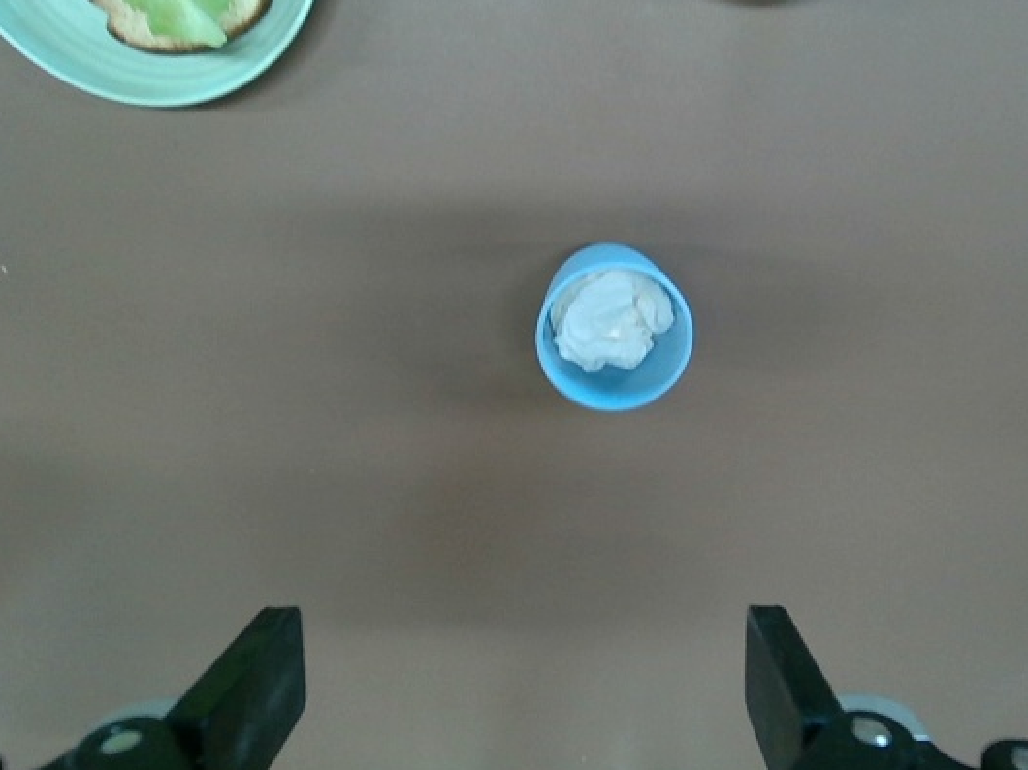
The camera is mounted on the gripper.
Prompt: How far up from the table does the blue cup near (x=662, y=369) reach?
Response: 9.0 cm.

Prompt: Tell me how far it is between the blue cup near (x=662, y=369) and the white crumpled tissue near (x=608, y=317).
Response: 4.2 cm.

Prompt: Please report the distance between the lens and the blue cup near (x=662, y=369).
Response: 40.6 cm.

